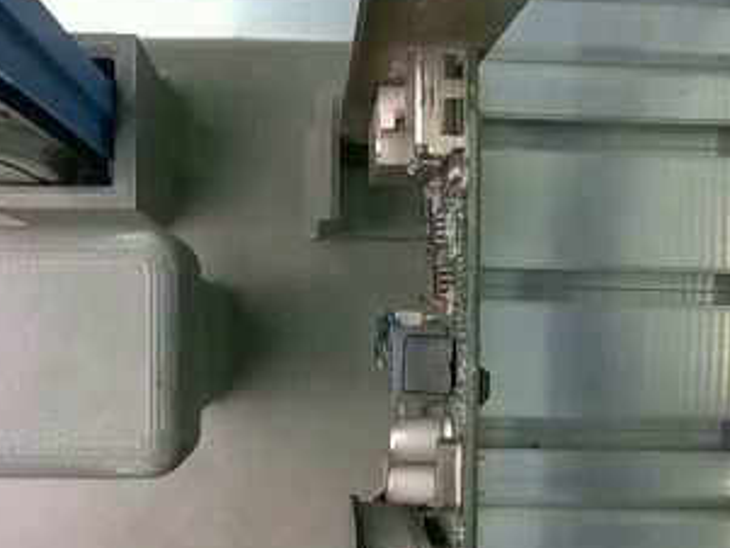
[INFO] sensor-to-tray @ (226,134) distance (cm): 25
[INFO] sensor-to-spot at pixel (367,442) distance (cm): 25
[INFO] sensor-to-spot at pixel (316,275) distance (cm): 25
